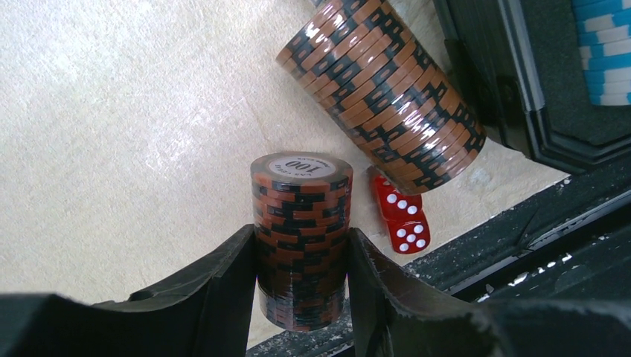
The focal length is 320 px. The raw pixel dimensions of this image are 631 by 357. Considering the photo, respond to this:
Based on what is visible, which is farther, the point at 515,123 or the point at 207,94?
the point at 207,94

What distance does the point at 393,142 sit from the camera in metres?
0.105

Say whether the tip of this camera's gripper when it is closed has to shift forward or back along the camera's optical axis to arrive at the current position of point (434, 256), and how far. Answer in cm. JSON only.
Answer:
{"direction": "forward", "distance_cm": 3.3}

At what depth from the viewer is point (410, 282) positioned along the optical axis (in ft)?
0.272

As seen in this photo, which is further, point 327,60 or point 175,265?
point 175,265

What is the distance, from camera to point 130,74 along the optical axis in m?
0.131

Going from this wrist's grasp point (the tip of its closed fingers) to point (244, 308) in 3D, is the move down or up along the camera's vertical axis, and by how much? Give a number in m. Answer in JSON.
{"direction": "down", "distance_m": 0.021}

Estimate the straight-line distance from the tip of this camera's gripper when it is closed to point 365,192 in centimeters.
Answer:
3.5

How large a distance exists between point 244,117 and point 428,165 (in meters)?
0.079

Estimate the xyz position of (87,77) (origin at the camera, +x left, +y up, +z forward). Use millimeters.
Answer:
(96, 42, 131)

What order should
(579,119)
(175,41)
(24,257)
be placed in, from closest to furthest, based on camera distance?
(579,119)
(175,41)
(24,257)

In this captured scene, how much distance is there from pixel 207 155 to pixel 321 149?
2.04 inches

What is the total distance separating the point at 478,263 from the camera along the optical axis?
182mm

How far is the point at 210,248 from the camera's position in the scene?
0.163 metres

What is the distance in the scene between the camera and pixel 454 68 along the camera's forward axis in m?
0.120

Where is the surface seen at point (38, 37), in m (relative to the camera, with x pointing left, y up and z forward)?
(0.111, 0.056, 0.126)

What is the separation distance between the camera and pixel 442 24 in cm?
11.4

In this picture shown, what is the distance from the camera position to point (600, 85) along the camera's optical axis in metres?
0.083

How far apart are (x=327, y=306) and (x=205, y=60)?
11.2 cm

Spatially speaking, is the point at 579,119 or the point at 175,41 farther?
the point at 175,41

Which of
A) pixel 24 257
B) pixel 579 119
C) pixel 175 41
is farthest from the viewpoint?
pixel 24 257

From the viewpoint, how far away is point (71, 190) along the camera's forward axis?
0.150 meters

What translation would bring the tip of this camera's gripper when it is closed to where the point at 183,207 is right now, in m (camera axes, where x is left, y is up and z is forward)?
(0.058, 0.011, 0.006)

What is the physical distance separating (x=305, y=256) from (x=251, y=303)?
0.030 metres

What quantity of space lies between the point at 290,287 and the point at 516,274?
5.07 inches

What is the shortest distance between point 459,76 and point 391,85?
3.8cm

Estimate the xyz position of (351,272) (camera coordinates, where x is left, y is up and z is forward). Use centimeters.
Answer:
(-1.2, -3.5, 12.2)
